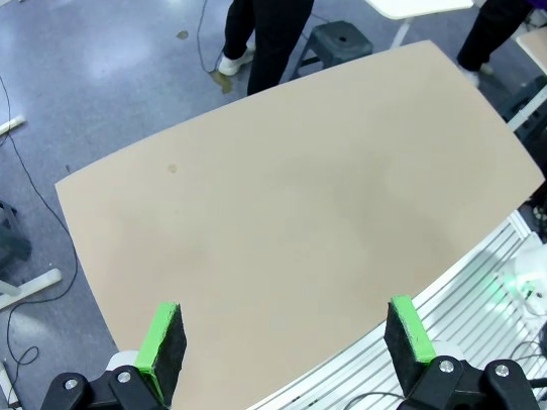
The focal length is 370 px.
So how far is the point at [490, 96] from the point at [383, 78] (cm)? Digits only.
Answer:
188.1
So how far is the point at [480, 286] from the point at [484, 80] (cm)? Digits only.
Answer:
211.8
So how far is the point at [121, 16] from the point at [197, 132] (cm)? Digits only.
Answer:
202.0
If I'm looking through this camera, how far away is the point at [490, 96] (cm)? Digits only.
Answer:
227.2
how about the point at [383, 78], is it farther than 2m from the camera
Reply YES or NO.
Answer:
NO
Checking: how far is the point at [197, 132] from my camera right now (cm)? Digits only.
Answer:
81.3
